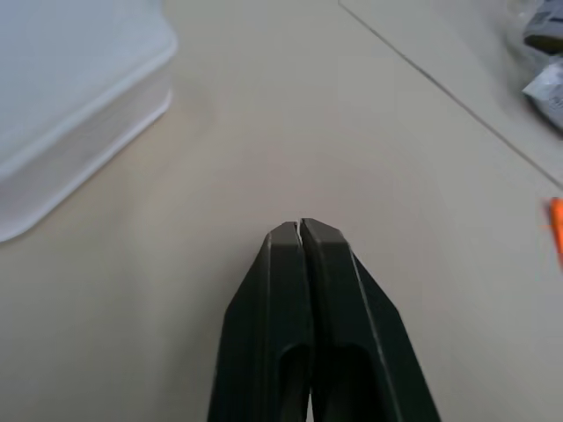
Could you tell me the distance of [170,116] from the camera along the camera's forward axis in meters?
0.121

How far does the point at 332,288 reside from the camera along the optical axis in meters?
0.063

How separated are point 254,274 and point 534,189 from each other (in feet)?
0.635

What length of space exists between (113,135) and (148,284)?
44 mm

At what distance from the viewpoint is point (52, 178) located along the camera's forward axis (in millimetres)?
85

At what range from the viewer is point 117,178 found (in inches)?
4.07

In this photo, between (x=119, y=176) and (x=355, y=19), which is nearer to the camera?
(x=119, y=176)

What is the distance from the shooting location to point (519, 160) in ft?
0.665

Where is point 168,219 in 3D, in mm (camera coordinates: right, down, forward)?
(-32, 2, 102)

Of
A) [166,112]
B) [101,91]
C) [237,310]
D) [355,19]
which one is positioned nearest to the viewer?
[237,310]

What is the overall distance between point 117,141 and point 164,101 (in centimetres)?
2.3

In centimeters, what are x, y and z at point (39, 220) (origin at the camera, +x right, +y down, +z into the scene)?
(-6.1, 0.2, 8.9)

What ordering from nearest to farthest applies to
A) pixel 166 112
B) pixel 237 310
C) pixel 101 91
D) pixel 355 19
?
pixel 237 310
pixel 101 91
pixel 166 112
pixel 355 19

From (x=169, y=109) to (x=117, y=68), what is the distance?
0.032 metres

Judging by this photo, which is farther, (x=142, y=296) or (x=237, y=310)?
(x=142, y=296)

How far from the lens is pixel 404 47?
8.45 inches

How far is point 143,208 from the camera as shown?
0.333 ft

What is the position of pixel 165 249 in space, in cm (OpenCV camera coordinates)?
(-3.1, 1.1, 9.7)

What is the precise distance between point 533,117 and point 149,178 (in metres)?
0.250

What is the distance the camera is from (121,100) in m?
0.093

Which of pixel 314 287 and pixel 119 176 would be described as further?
pixel 119 176

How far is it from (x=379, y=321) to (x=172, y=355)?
0.051 metres

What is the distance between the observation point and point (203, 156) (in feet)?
0.385
